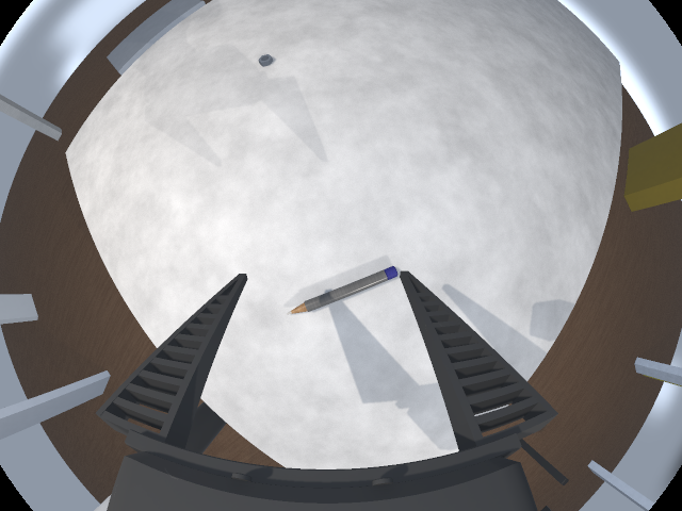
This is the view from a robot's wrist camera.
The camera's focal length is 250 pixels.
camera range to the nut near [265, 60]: 24.8 centimetres
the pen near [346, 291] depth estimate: 21.7 centimetres
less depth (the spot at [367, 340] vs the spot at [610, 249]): the spot at [367, 340]
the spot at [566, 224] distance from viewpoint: 23.1 centimetres
